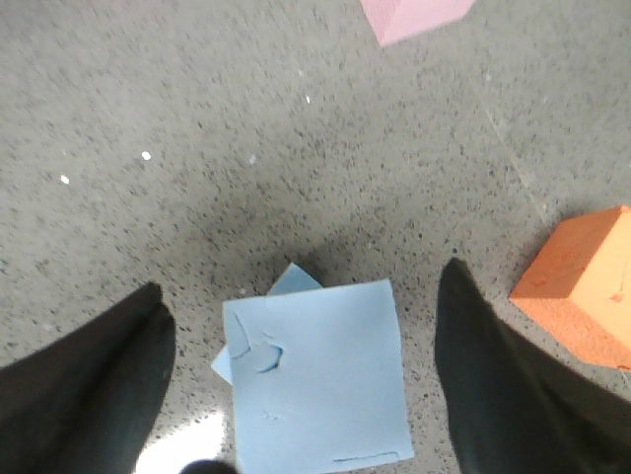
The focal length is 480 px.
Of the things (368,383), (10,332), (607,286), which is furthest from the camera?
(10,332)

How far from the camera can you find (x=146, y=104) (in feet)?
0.96

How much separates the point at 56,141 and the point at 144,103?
2.13 inches

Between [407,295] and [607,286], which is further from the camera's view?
[407,295]

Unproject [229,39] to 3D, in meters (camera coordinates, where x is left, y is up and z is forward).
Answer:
(0.055, 0.110, 0.306)

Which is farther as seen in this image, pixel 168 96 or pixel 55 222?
pixel 168 96

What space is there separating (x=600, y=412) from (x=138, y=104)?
28.4 cm

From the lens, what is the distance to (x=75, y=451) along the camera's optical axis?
0.246ft

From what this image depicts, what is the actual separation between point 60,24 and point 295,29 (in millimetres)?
143

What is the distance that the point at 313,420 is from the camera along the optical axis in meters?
0.16

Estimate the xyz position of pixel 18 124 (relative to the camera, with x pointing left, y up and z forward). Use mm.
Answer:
(173, 52, 282)

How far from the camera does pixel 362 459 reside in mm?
161

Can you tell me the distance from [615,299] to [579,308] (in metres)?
0.02

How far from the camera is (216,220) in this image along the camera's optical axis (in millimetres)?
285

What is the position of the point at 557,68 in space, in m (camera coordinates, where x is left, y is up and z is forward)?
(-0.163, 0.099, 0.329)

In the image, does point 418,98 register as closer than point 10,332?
No

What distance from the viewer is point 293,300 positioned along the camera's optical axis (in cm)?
16.7

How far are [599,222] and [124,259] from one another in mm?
262

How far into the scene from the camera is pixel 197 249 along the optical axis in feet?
0.92

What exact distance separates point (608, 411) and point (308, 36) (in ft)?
0.94

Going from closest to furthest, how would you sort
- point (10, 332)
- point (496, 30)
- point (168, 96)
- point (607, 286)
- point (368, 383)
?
point (368, 383) < point (607, 286) < point (10, 332) < point (168, 96) < point (496, 30)

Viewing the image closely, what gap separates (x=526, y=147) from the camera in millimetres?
316

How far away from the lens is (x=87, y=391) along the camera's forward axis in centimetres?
7.7
